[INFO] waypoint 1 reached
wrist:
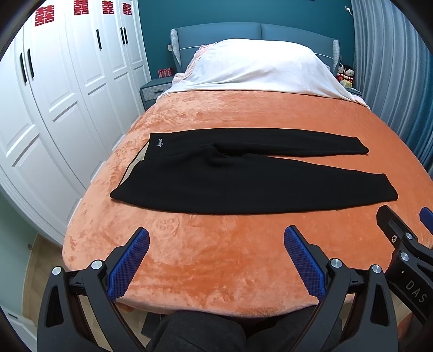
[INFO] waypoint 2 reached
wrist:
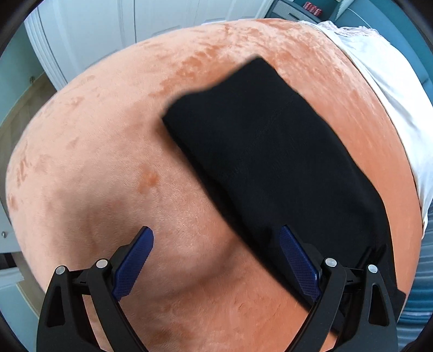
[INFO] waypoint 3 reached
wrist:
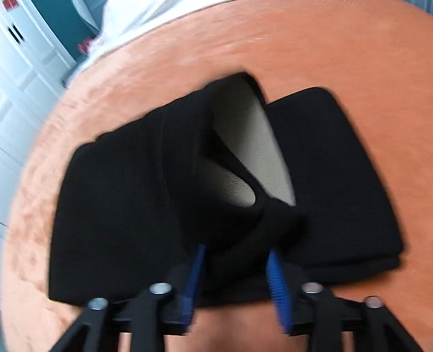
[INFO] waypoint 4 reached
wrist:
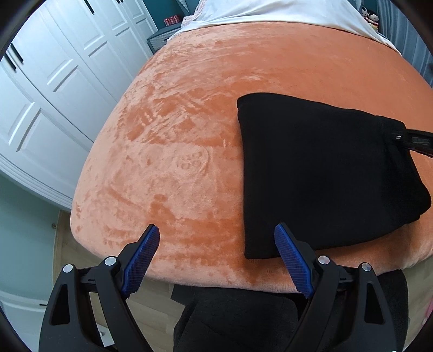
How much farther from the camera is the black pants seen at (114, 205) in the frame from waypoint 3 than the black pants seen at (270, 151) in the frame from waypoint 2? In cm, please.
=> 3.0 centimetres
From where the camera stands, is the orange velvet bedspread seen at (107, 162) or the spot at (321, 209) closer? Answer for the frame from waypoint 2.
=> the orange velvet bedspread seen at (107, 162)
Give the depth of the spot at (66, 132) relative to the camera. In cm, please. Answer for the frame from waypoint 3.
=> approx. 45.3 centimetres
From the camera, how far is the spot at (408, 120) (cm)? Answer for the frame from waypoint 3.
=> approx. 16.1 centimetres
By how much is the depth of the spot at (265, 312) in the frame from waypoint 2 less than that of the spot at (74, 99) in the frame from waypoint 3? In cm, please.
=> 48.3 centimetres
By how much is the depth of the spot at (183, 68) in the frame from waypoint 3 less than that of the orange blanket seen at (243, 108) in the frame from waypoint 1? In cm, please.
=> 40.9 centimetres
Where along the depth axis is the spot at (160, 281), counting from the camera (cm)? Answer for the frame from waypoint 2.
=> approx. 11.2 centimetres
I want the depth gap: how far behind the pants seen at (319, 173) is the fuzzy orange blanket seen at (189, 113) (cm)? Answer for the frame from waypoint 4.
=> approx. 15.6 centimetres
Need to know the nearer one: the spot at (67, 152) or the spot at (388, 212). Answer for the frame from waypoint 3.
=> the spot at (388, 212)
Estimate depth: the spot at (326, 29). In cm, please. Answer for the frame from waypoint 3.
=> approx. 32.0 centimetres
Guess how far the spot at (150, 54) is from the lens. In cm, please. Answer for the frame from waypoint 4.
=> approx. 132.9 centimetres
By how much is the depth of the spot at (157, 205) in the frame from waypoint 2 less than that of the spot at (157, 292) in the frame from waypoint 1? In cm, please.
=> 12.4 centimetres
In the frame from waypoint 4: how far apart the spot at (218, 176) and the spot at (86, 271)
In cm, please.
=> approx. 19.6 centimetres
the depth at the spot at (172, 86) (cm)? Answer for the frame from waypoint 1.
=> approx. 118.9 centimetres
